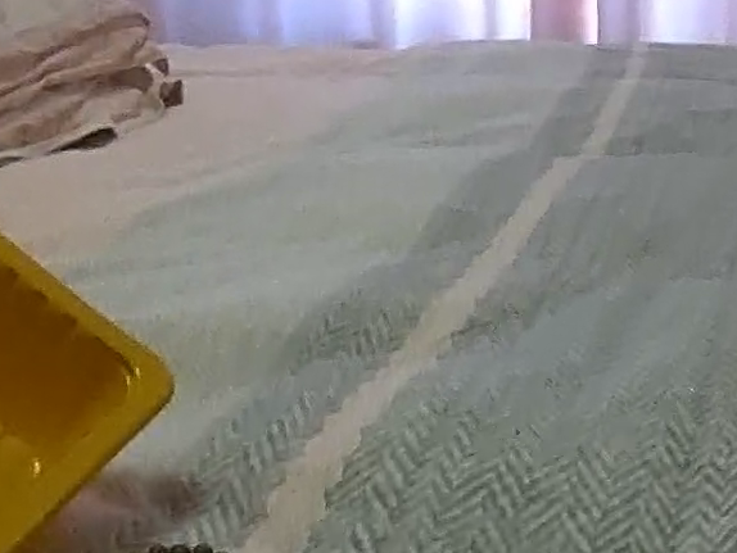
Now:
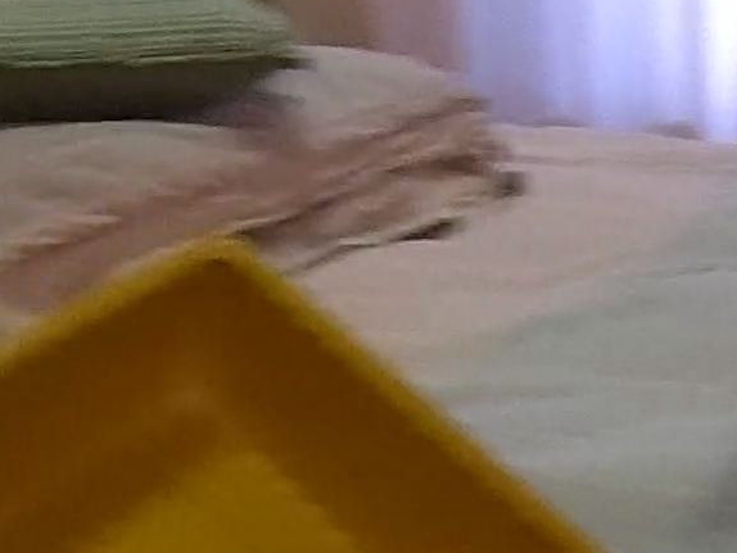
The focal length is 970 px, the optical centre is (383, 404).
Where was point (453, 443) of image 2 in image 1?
[24, 270]
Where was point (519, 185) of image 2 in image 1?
[181, 95]
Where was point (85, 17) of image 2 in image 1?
out of view
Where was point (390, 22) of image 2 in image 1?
out of view
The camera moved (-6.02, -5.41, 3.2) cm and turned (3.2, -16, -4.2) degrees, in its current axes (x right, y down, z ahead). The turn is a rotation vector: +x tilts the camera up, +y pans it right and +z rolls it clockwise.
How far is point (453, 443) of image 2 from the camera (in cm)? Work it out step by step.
Same point in image 1: (24, 270)
Lens distortion: too large to triangulate
Estimated depth ≈ 36.6 cm
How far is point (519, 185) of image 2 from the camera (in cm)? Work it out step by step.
Same point in image 1: (181, 95)
Lens distortion: too large to triangulate
Estimated depth ≈ 107.1 cm
